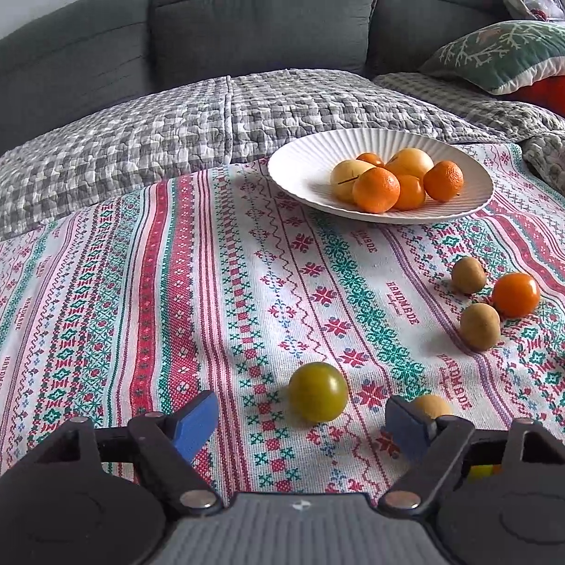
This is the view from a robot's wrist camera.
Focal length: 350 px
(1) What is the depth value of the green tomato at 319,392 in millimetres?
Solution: 155
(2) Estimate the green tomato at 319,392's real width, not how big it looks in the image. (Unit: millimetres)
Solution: 29
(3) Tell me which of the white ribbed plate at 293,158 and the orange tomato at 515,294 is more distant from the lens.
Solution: white ribbed plate
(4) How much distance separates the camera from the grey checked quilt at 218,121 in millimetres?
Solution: 366
